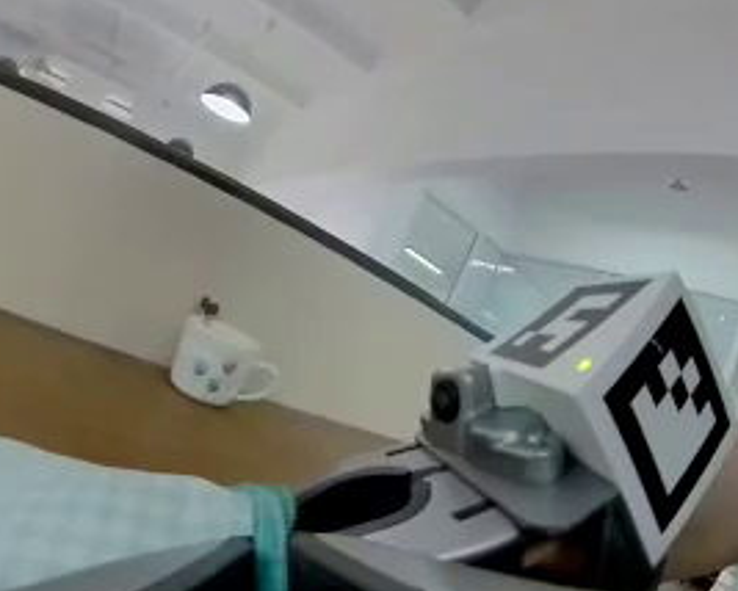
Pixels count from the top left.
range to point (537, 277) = 463.0cm
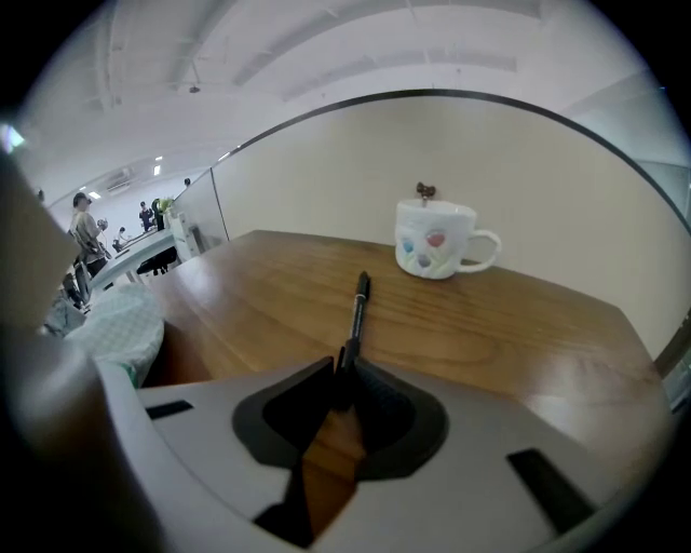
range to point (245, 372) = 10.5cm
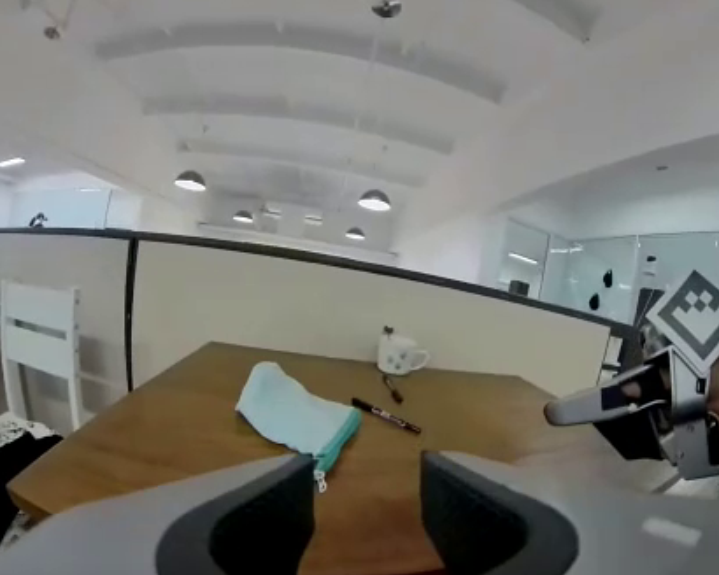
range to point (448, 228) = 451.8cm
